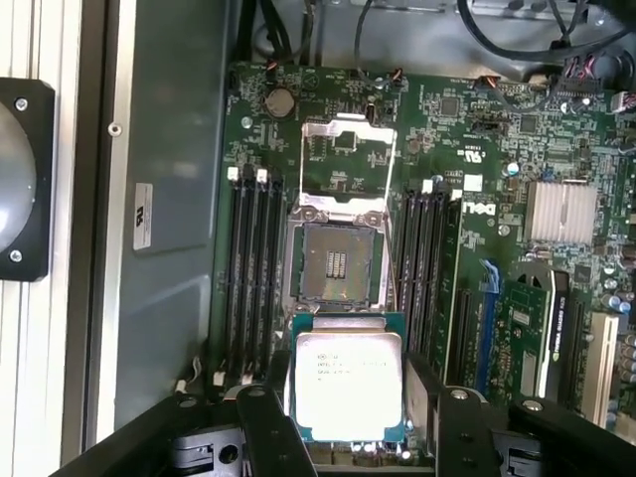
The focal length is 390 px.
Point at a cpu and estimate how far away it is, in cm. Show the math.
Location: (347, 382)
Endpoints: (345, 313), (345, 441)
Size in the image = 441 - 313 = 128 px
Physical size: about 5.0 cm
Distance = focal length * physical size / size in the image = 390 * 5.0 / 128 = 15.2 cm
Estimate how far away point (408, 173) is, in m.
0.286
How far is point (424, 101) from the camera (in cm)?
28.4
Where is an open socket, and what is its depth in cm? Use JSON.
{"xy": [337, 262], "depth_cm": 28.8}
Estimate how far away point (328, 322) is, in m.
0.161
